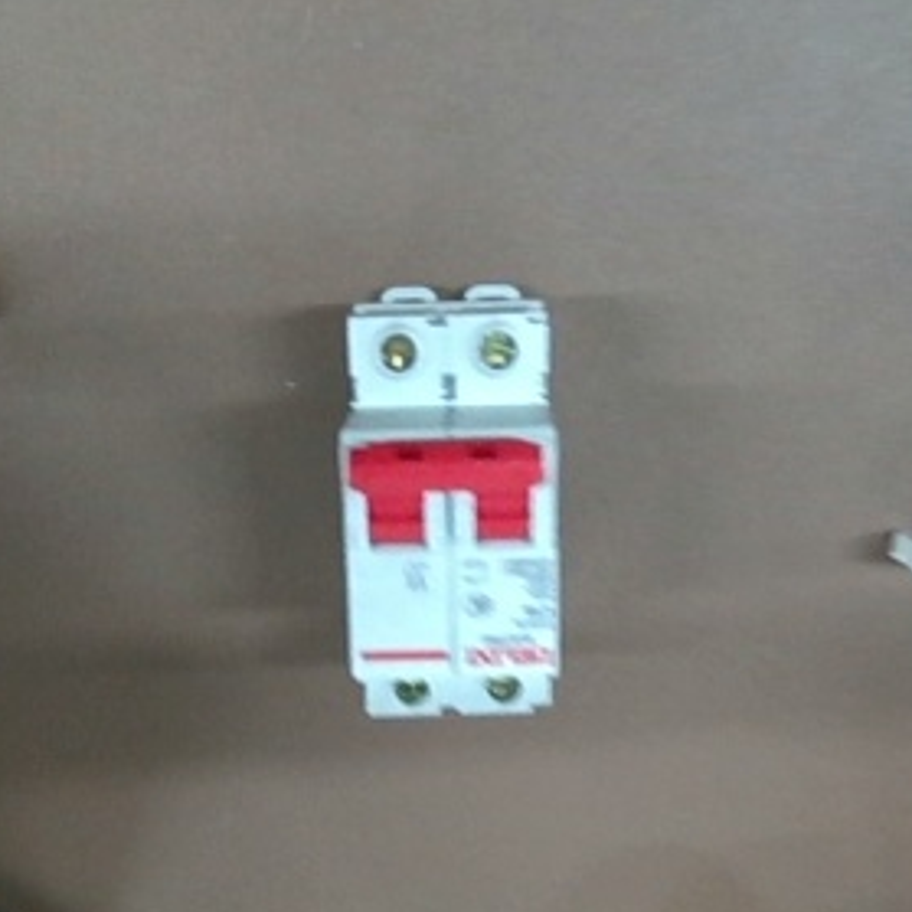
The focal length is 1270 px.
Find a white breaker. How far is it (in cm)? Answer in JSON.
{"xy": [452, 439], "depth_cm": 20.7}
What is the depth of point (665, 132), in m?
0.257
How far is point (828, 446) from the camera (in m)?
0.274
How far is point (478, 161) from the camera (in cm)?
25.8
